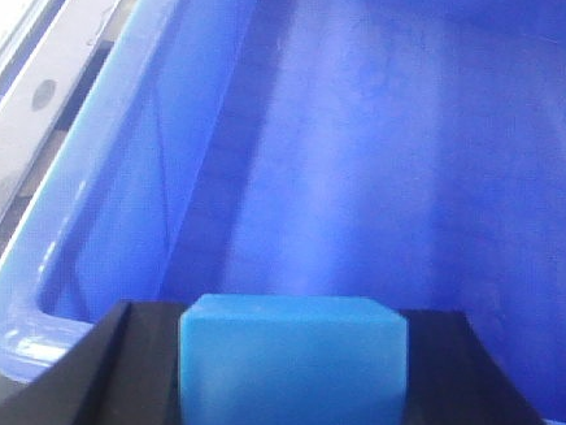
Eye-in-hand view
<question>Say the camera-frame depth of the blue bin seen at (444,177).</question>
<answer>47.7 cm.</answer>
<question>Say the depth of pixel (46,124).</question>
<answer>43.0 cm.</answer>
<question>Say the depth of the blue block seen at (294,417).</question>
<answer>9.1 cm.</answer>
